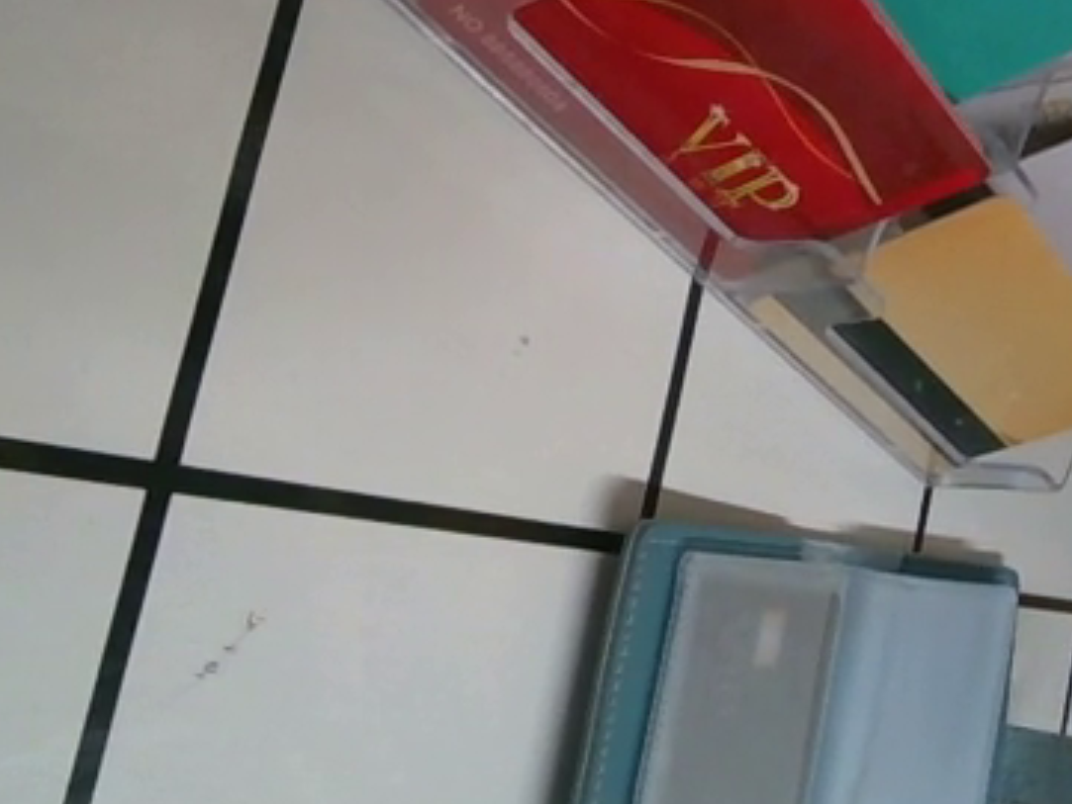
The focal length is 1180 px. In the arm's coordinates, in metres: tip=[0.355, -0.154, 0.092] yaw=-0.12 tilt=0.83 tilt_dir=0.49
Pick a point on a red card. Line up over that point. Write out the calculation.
Red card: at (705, 13)
Going straight down, the gripper lands at: (101, 481)
Error right in the image ≈ 0.080 m
Error up in the image ≈ 0.065 m
Image right, in the arm's axes = (cos(yaw), sin(yaw)) = (cos(-0.12), sin(-0.12)) = (0.993, -0.120)
Image up, in the arm's axes = (-sin(yaw), cos(yaw)) = (0.120, 0.993)
Move = error right × image right + error up × image up = 0.080 × (0.993, -0.120) + 0.065 × (0.120, 0.993) = (0.087, 0.055) m
New position = tip + move = (0.355, -0.154) + (0.087, 0.055) = (0.442, -0.099) m
Distance to move = √(0.087² + 0.055²) = 0.103 m
Lined up to begin with (within 0.02 m)? 0.103 ≥ 0.02, so no
